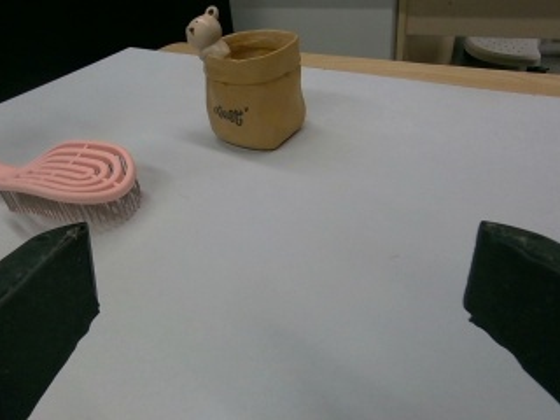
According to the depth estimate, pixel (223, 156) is thirty-two centimetres from the camera.
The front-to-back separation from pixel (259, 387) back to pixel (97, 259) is seven centimetres.
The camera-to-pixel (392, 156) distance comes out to twenty-nine centimetres.
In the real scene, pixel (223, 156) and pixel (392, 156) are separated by thirteen centimetres, point to point.
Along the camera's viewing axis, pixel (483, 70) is forty-three centimetres out.
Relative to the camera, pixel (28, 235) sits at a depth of twenty-seven centimetres.
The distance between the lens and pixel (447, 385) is sixteen centimetres.
